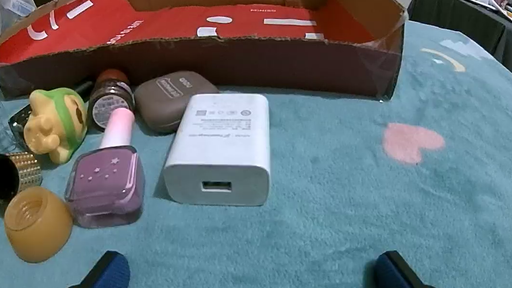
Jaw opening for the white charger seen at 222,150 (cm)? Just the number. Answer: 4.4
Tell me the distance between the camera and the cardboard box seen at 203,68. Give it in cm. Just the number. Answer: 19.7
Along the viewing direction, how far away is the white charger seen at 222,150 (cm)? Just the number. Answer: 12.4
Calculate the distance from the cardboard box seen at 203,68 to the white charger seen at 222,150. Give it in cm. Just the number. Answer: 9.9
